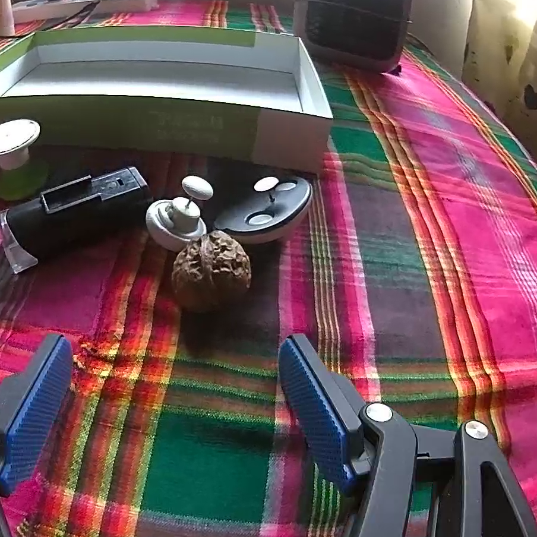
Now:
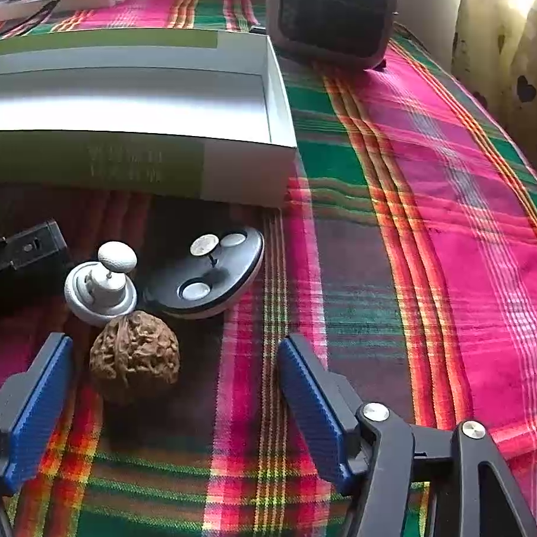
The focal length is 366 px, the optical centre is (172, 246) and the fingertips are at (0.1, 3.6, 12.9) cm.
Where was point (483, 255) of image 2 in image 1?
[490, 223]
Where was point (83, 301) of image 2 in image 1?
[165, 225]
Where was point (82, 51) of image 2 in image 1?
[129, 44]
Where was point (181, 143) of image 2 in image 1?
[240, 111]
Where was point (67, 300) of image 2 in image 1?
[149, 226]
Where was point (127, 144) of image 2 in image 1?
[192, 110]
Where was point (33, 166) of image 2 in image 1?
[104, 127]
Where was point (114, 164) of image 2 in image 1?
[179, 127]
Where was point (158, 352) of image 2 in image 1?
[237, 258]
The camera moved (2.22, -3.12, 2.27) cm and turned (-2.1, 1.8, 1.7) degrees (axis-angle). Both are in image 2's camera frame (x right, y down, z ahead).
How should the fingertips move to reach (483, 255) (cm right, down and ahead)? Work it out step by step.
Same point in image 1: (490, 223)
Lens distortion: too large to triangulate
Depth by eye ≈ 14.6 cm
Right of the camera ≈ 17.0 cm
Down from the camera ≈ 0.5 cm
From the fingertips = (right, down, depth) − fingertips = (17.0, 0.5, 14.6) − (0.1, 3.6, 12.9) = (16.9, -3.1, 1.7) cm
If I closed now, would that point be between the fingertips? no
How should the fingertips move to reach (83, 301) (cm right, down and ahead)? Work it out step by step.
Same point in image 1: (165, 225)
Lens distortion: small
With the camera's turn undone = (165, 225) rotated by (2.1, -1.8, -1.7) degrees = (153, 212)
Parallax in y = 212 − 301 = -89 px
Pixels from centre = 212 − 246 = -34 px
Depth = (focal length × move down − pixels from centre × move ahead) / parallax = (366 × (-3.12) − (-34) × 2.27) / (-89) = (-1141.92 − (-77.18)) / (-89) = -1064.74 / (-89) = 12.0 cm
Right of the camera = (x − centre x) × depth / focal length = (83 − 172) × 12.0 / 366 = -2.9 cm
Down from the camera = (y − centre y) × depth / focal length = (301 − 246) × 12.0 / 366 = 1.8 cm
From the fingertips = (right, down, depth) − fingertips = (-2.9, 1.8, 12.0) − (0.1, 3.6, 12.9) = (-3.0, -1.8, -0.9) cm
If I closed now, would that point be between the fingertips? no
